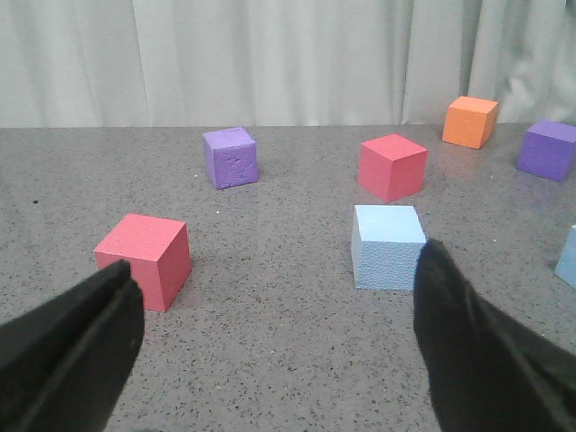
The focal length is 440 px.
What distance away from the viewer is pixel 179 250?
0.42 m

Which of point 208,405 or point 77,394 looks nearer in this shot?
point 77,394

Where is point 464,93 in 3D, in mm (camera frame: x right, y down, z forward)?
(306, -211, 766)

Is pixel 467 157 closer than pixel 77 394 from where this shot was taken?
No

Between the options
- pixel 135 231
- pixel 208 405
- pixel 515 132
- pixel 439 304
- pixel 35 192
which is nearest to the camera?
pixel 439 304

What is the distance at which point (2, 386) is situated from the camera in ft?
0.21

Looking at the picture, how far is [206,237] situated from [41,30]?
47.1 centimetres

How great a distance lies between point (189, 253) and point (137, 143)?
0.35 meters

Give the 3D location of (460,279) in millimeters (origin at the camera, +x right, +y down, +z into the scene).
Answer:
(35, 13, 93)

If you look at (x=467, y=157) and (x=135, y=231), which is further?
(x=467, y=157)

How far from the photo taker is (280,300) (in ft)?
1.39

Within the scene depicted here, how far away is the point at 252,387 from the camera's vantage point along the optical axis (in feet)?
1.15

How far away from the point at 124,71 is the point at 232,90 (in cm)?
17.6

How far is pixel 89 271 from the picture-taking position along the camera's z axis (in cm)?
45.9

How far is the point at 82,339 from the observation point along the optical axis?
0.265 feet

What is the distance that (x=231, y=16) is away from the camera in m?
0.69

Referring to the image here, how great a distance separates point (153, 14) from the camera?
26.85 inches

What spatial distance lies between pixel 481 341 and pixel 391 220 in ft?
1.17

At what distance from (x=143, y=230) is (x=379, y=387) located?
0.797 feet

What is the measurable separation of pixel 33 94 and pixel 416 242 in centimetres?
68.6

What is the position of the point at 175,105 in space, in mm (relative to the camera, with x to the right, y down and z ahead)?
(-193, -190, 762)

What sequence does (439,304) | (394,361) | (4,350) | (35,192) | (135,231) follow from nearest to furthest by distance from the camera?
(4,350) → (439,304) → (394,361) → (135,231) → (35,192)

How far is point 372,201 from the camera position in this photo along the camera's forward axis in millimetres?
573
